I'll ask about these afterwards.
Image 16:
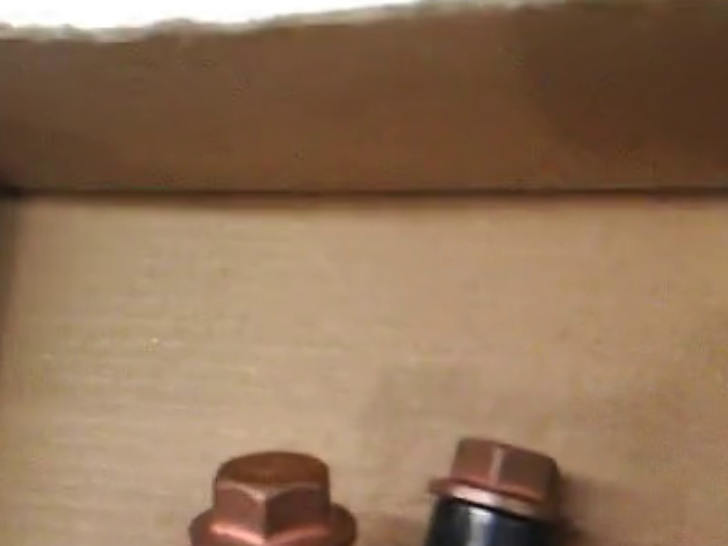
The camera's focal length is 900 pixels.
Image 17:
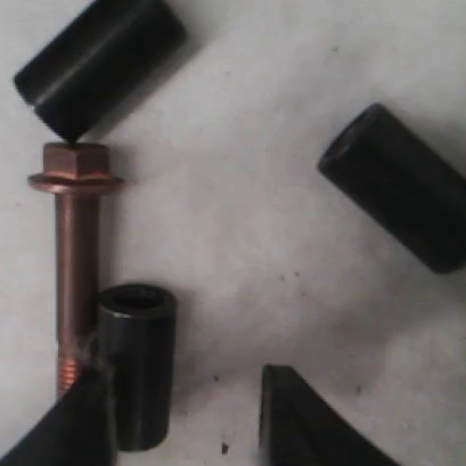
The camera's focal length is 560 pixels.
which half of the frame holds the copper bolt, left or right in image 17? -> left
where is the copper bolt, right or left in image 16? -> right
